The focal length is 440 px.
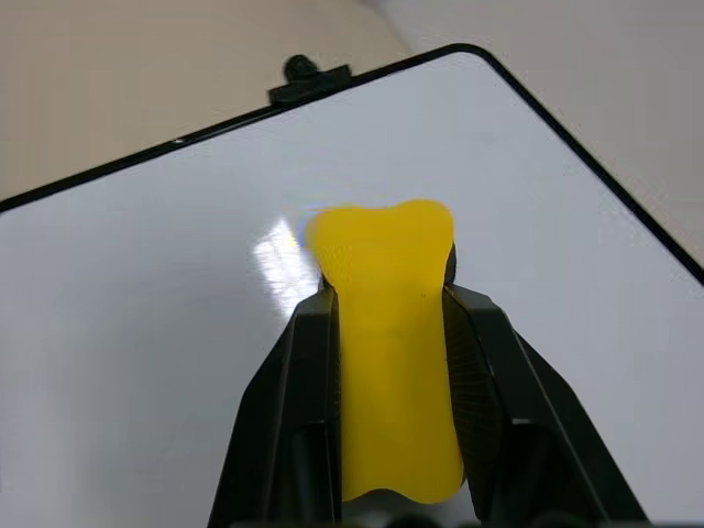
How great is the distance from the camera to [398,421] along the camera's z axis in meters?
0.086

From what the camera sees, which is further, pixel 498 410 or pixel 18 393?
pixel 18 393

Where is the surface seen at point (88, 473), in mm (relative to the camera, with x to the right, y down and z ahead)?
(-61, 50, 102)

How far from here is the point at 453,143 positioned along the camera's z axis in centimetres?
15.1

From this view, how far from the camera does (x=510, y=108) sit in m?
0.158

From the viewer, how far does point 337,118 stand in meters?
0.155

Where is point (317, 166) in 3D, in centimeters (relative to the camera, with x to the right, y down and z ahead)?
(-1.0, -3.3, 14.6)

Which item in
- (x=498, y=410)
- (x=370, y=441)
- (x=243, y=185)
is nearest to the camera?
(x=498, y=410)

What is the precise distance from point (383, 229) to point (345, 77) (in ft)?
0.276

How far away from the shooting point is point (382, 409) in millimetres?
87

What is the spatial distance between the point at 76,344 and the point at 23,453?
1.08 inches

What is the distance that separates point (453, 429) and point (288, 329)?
3.8 centimetres

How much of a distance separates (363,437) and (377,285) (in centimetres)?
3.2

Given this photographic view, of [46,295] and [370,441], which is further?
[46,295]

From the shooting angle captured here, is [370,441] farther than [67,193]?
No

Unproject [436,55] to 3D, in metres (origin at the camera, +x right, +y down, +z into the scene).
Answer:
(0.035, -0.082, 0.169)

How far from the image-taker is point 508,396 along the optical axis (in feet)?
0.206

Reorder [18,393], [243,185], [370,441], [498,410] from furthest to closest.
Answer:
1. [243,185]
2. [18,393]
3. [370,441]
4. [498,410]

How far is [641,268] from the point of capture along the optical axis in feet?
0.426

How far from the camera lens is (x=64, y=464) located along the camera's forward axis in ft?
0.337

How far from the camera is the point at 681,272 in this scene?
0.427 feet

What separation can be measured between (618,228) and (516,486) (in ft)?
0.338

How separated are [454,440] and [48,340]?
0.107 metres
